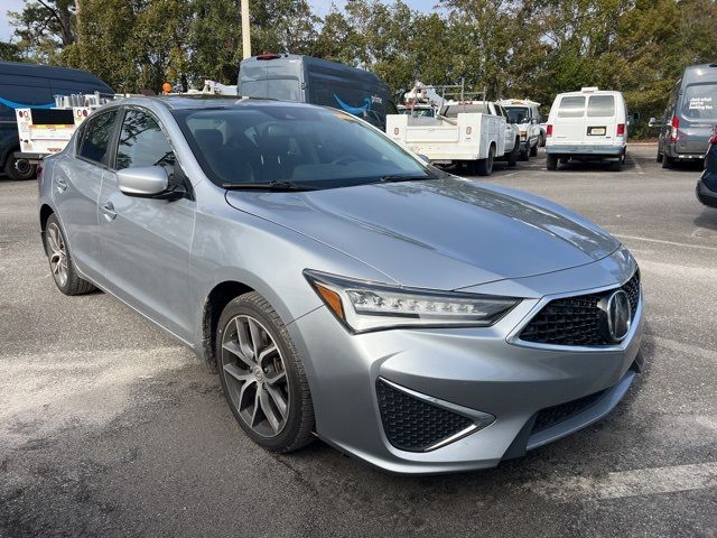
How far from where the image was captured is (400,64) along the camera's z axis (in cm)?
3081

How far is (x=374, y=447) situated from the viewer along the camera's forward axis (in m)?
2.24

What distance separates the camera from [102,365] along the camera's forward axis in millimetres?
3744

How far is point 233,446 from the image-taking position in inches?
111

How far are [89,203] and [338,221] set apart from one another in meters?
2.26

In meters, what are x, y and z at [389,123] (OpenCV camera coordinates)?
(0.71, -3.36, 14.10)

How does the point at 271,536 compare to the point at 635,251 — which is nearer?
the point at 271,536

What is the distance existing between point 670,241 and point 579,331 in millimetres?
5584

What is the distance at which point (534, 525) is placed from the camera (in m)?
2.27

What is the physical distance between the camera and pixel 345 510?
2350 mm

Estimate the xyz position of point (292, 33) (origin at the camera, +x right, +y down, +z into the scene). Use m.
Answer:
(-3.33, -11.98, 30.95)

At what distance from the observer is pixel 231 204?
2.85 metres

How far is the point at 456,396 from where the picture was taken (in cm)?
214

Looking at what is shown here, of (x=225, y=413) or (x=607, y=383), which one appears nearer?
(x=607, y=383)

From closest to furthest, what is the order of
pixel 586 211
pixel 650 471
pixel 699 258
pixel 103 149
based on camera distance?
1. pixel 650 471
2. pixel 103 149
3. pixel 699 258
4. pixel 586 211

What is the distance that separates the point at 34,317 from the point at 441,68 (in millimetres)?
28612

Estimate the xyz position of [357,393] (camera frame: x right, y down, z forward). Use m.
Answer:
(0.00, 0.45, 2.21)

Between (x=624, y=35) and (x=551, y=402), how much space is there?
35271mm

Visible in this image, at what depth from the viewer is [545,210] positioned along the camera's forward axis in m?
3.32

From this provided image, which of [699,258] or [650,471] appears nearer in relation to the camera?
[650,471]

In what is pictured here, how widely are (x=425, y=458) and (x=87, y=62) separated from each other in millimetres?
28071

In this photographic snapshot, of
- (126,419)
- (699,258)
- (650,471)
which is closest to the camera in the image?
(650,471)

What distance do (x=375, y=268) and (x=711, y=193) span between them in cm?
634
